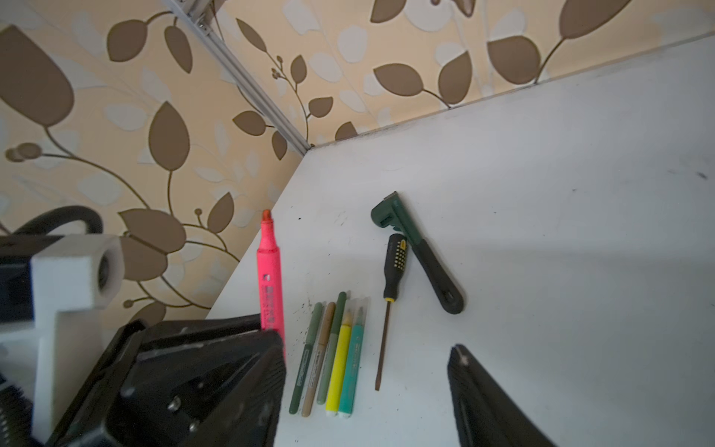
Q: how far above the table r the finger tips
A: 0.213 m
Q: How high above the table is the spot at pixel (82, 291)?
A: 0.278 m
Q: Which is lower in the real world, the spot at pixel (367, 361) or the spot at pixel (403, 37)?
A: The spot at pixel (367, 361)
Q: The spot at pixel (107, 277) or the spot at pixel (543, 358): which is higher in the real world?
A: The spot at pixel (107, 277)
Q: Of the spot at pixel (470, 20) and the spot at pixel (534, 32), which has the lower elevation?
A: The spot at pixel (534, 32)
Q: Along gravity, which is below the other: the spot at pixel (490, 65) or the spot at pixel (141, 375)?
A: The spot at pixel (490, 65)
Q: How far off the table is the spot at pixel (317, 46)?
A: 0.212 m
